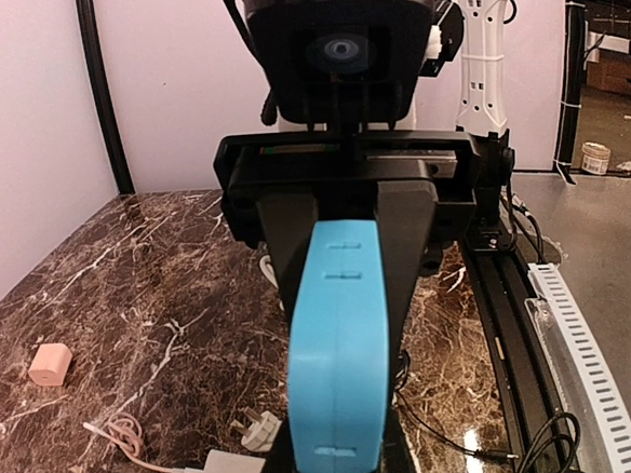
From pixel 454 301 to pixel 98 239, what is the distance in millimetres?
599

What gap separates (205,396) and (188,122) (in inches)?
24.64

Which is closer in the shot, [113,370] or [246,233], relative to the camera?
[246,233]

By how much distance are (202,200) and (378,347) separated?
2.252ft

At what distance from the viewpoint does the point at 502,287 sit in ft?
1.322

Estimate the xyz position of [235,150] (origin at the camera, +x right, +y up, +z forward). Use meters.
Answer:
(-0.031, 0.033, 0.137)

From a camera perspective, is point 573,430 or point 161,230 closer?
point 573,430

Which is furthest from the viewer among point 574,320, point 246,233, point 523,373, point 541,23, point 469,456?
point 541,23

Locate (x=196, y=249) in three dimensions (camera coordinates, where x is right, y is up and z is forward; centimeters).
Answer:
(-18.0, -2.1, 54.2)

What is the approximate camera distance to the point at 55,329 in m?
0.395

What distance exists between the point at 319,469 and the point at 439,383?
28.1 cm

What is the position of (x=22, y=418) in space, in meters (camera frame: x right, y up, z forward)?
(-0.310, -0.195, 0.274)

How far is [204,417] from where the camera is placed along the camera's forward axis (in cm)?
29.3

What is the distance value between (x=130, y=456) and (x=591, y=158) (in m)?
0.935

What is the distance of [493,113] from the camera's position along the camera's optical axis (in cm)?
41.3

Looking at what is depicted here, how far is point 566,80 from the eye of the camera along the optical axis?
0.571 m

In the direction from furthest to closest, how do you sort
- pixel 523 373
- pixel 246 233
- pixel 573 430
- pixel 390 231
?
pixel 523 373
pixel 573 430
pixel 246 233
pixel 390 231

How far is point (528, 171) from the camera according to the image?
688 mm

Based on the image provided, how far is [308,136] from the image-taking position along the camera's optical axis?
13.4cm

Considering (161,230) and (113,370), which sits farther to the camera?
(161,230)

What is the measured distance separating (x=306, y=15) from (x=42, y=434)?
411 mm

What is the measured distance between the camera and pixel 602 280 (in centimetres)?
38.1

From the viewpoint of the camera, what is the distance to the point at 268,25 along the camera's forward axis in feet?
0.197
